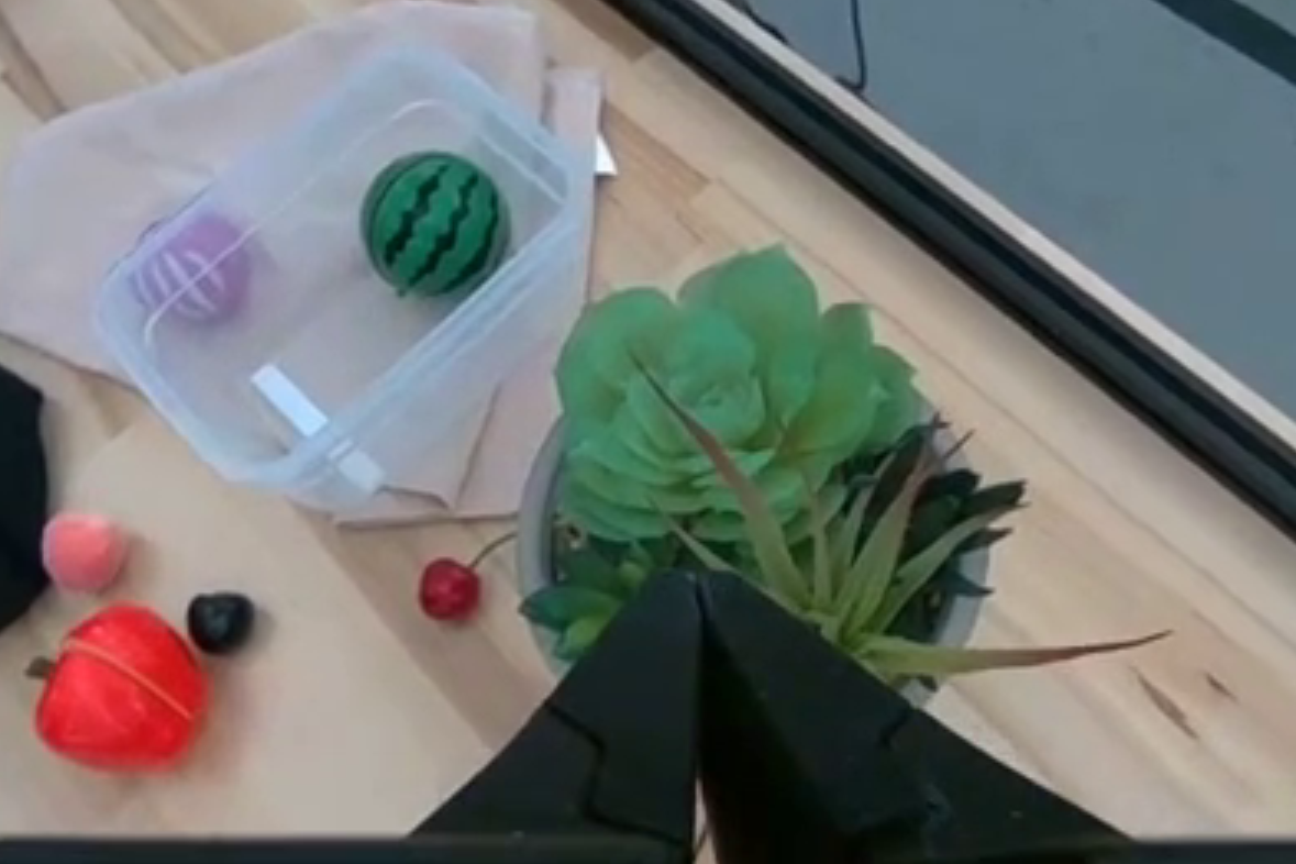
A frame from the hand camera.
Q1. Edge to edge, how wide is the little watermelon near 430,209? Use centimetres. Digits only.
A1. 5.8

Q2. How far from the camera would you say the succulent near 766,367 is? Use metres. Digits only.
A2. 0.284

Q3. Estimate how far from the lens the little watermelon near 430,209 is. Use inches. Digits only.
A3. 16.9

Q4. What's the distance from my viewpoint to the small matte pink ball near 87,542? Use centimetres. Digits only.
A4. 42.8

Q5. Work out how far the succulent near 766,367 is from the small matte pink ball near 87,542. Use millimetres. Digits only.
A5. 294

